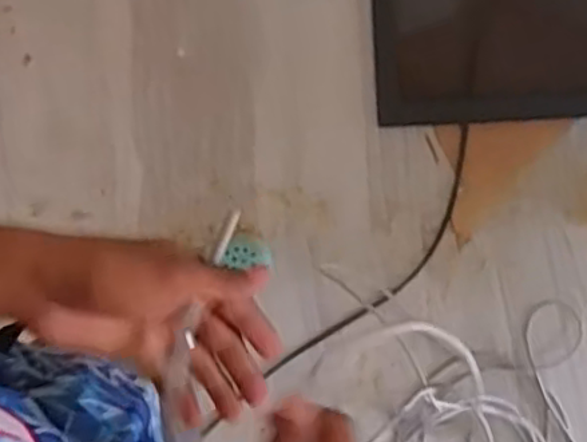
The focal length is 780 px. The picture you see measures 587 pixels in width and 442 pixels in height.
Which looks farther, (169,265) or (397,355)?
(397,355)

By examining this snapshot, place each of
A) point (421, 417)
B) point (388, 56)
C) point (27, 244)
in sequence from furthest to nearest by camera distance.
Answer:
1. point (388, 56)
2. point (421, 417)
3. point (27, 244)

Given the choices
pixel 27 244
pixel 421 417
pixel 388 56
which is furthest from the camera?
pixel 388 56

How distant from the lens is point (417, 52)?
144.3 cm

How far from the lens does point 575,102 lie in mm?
1391

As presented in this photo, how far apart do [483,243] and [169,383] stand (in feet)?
3.355

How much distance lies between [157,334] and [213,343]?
1.46 inches

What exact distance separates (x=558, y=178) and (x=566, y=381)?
36.8 centimetres

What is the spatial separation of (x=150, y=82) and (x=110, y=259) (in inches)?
45.61

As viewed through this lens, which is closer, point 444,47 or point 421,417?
point 421,417

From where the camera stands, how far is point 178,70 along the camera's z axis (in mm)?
1491

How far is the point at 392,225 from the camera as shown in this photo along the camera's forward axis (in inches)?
55.53

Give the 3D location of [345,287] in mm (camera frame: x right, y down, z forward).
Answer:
(94, 116, 1402)

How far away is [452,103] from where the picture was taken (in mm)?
1425

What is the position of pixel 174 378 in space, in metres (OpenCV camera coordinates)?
(-0.069, 0.091, 0.474)

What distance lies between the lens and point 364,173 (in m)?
1.417

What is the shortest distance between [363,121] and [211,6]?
37.0 centimetres

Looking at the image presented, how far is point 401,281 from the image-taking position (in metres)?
1.403

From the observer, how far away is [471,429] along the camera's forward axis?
4.302 feet

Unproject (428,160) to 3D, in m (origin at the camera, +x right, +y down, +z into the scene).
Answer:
(0.250, -0.113, 1.424)

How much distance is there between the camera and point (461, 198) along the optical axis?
141.7 centimetres

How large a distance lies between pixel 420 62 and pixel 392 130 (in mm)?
144
